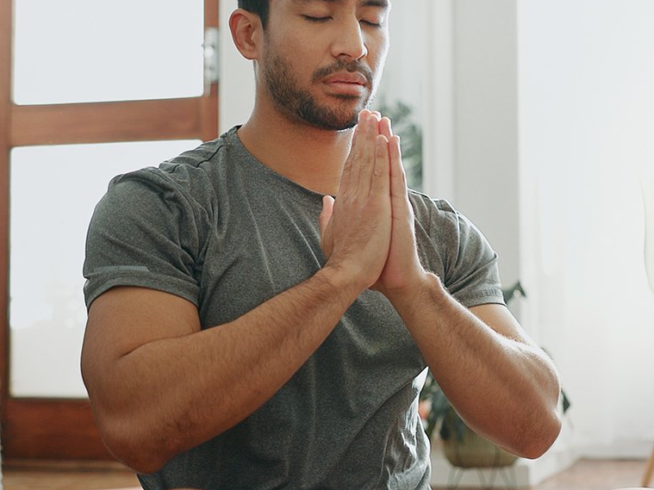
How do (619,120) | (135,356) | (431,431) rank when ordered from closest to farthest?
(135,356) → (431,431) → (619,120)

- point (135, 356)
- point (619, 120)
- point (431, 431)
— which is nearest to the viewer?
point (135, 356)

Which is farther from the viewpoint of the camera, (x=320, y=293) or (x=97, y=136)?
(x=97, y=136)

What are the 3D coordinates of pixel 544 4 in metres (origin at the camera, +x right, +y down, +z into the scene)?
(0.79, -0.88, 4.21)

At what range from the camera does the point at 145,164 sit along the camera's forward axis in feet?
14.6

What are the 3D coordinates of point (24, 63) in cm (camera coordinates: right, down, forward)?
(-114, -69, 462)

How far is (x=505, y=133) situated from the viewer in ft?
12.4

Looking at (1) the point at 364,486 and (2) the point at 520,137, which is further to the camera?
(2) the point at 520,137

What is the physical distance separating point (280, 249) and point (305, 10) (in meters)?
0.29

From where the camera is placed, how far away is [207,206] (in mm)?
1390

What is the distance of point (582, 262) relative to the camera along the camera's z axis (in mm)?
4331

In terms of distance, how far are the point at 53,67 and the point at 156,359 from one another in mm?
3542

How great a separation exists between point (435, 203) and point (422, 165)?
2354mm

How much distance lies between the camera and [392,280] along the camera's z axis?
4.24 ft

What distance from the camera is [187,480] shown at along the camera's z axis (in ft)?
4.47

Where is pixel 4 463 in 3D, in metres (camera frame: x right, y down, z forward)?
(-1.17, 0.81, 4.46)

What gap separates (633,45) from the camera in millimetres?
4281

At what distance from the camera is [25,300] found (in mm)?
4539

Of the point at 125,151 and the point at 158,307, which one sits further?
the point at 125,151

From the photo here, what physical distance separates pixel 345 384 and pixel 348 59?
1.27ft

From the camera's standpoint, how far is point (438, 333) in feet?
4.23

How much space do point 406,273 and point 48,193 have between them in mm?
3433

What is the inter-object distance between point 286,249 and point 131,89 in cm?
321
